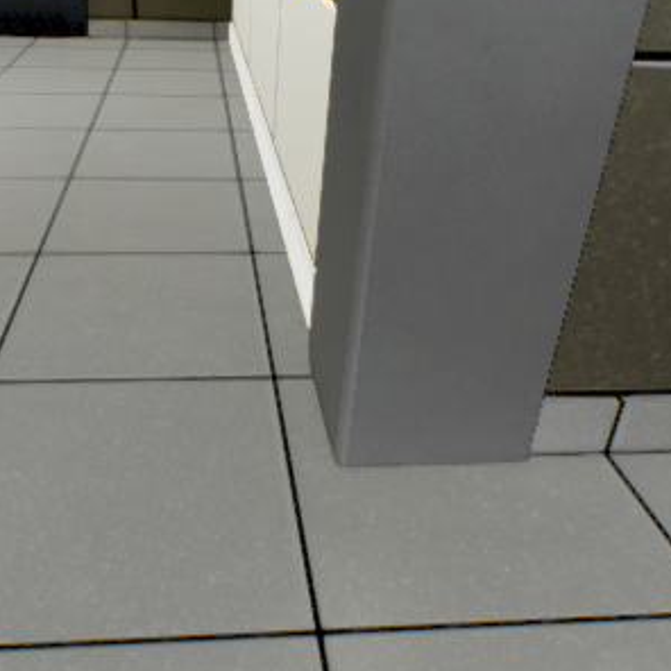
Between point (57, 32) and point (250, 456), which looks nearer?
point (250, 456)

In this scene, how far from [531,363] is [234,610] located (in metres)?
0.53

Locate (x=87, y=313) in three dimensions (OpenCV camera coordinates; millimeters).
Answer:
(-503, -47, 1414)

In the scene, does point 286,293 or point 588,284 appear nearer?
point 588,284

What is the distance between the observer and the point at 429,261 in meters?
0.96

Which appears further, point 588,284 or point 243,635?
point 588,284

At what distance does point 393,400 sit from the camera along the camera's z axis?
42.2 inches

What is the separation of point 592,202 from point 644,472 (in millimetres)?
466

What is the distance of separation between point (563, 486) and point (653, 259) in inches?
14.0

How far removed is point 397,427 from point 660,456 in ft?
1.44

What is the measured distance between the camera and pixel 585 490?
115cm

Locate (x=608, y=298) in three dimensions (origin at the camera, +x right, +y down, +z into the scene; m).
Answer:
(0.38, -0.06, 1.08)

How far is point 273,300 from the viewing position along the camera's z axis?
153cm

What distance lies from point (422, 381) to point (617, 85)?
46 cm

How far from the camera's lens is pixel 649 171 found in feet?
3.21

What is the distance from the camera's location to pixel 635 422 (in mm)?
1196

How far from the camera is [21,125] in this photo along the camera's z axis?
2.41 m

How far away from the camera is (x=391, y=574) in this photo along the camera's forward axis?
97 cm

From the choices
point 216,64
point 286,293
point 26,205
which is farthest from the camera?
point 216,64

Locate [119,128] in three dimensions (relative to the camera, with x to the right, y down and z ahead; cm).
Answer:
(-78, -75, 247)

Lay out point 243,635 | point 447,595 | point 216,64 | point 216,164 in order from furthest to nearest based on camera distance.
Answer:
point 216,64, point 216,164, point 447,595, point 243,635

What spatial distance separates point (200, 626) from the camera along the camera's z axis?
2.87ft

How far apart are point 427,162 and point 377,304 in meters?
0.20
